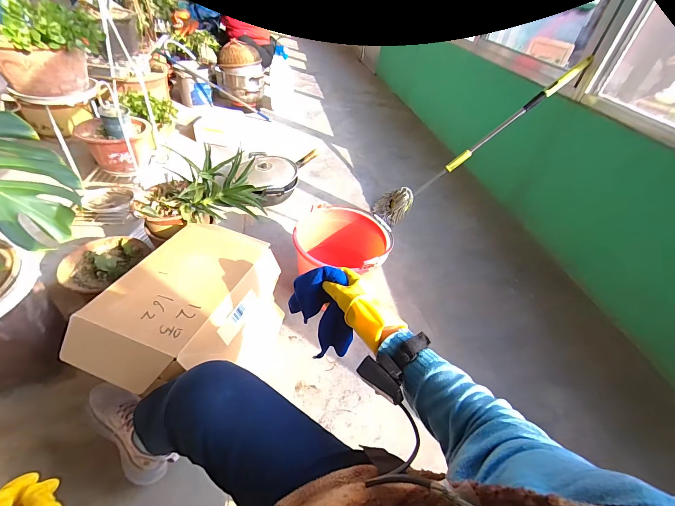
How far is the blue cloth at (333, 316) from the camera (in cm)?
58.6
